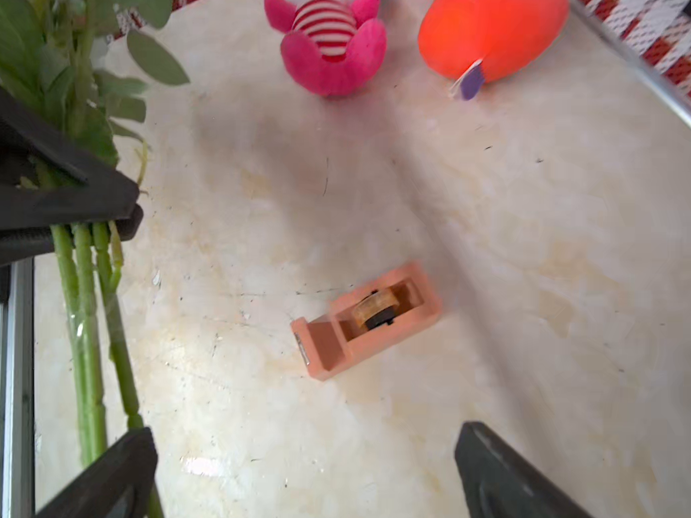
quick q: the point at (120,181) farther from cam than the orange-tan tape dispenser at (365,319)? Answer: No.
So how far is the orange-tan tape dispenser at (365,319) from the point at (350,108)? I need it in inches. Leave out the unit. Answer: 10.2
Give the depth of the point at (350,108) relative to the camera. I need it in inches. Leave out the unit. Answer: 16.4
